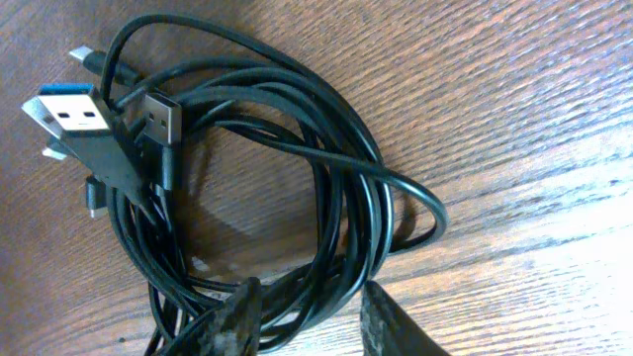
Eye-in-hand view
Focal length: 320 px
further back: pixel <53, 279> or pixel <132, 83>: pixel <53, 279>
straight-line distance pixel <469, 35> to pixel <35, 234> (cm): 22.8
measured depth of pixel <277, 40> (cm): 10.8
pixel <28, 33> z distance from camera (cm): 14.6
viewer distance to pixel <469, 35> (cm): 9.0
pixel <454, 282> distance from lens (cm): 10.5
